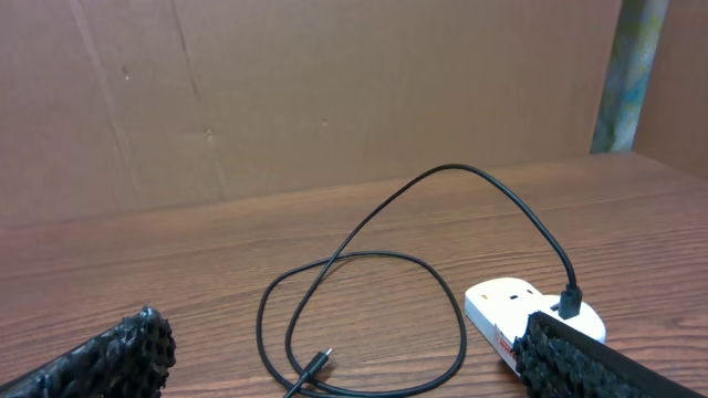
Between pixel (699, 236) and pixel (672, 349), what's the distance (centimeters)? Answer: 20.3 cm
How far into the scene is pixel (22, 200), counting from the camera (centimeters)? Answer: 61.5 cm
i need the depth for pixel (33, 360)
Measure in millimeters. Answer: 342 mm
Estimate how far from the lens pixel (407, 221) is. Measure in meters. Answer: 0.502 m
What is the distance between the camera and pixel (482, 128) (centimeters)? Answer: 61.8 cm
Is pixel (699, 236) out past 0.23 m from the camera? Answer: yes
